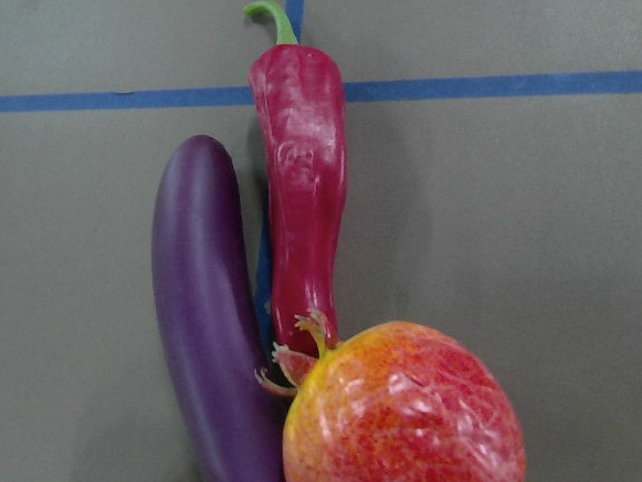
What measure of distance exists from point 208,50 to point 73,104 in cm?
8.5

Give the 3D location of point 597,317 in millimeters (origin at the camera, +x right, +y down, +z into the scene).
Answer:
(109, 30, 202)

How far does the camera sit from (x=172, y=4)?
281 mm

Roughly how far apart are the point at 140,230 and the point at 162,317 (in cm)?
6.4

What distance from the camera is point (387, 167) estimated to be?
23.4 centimetres

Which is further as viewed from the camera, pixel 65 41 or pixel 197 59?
pixel 65 41

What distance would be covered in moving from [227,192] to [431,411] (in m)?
0.13

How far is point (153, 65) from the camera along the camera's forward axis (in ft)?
0.91

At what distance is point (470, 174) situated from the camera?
22.4 cm

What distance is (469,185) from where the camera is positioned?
22.3cm

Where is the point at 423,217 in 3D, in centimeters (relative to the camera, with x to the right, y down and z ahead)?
(4.6, -1.1, 22.6)

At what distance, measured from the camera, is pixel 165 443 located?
239mm

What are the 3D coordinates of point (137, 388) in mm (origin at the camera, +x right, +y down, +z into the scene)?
(-88, 71, 247)

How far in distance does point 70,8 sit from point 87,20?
17mm

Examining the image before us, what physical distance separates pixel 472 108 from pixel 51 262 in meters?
0.23

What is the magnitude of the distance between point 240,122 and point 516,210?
0.456ft

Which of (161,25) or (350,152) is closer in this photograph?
(350,152)

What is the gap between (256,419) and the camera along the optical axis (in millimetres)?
197

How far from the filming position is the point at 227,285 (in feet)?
0.70

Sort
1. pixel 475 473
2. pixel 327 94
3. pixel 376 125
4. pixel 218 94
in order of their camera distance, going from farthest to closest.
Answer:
pixel 218 94, pixel 376 125, pixel 327 94, pixel 475 473

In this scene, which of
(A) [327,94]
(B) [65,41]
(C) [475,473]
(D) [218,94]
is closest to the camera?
(C) [475,473]

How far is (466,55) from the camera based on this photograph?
0.764ft

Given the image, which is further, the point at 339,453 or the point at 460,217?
the point at 460,217
